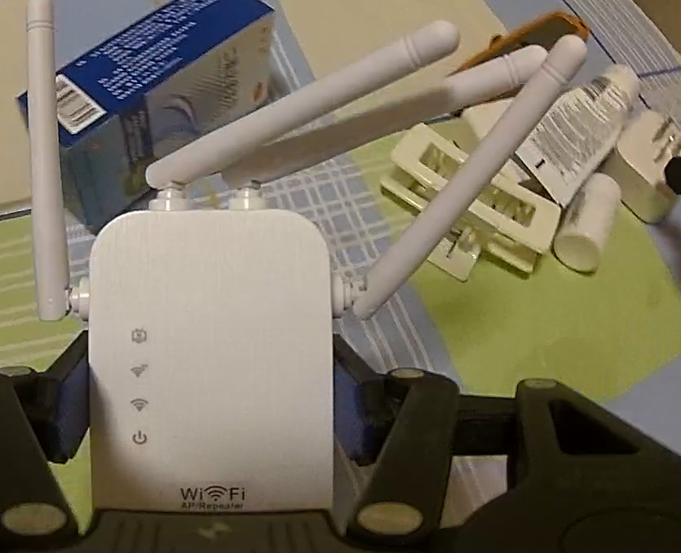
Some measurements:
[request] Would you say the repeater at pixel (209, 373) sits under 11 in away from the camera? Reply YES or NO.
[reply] YES
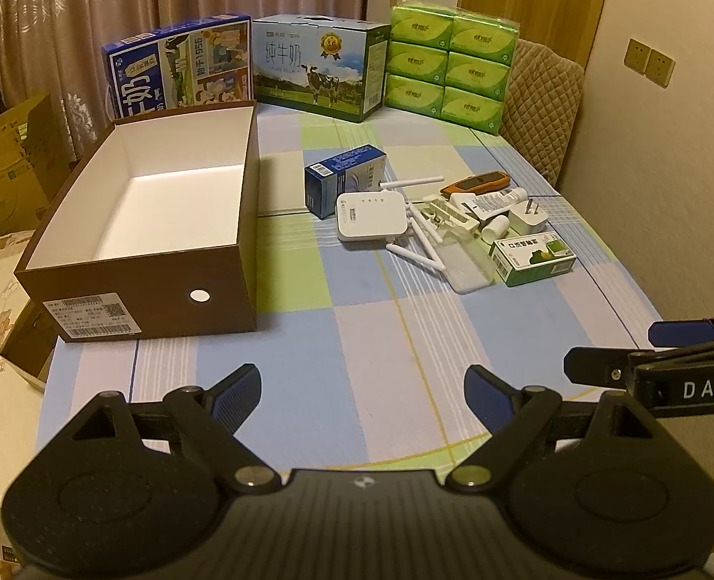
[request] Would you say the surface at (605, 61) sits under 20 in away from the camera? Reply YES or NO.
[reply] NO
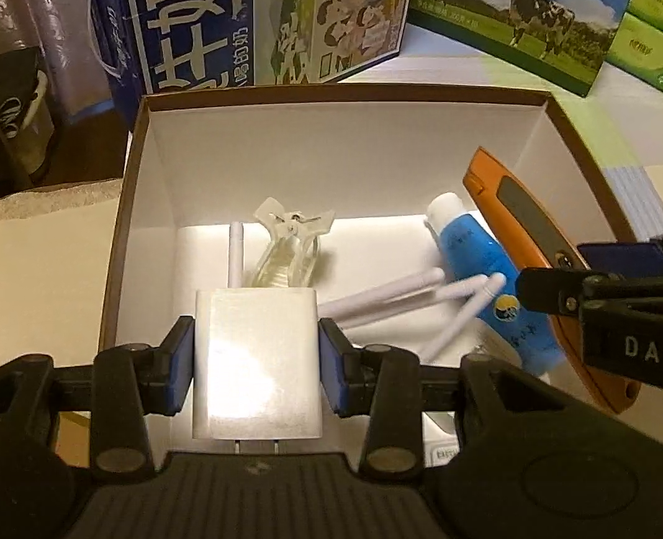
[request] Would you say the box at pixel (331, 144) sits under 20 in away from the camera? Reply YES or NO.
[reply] YES
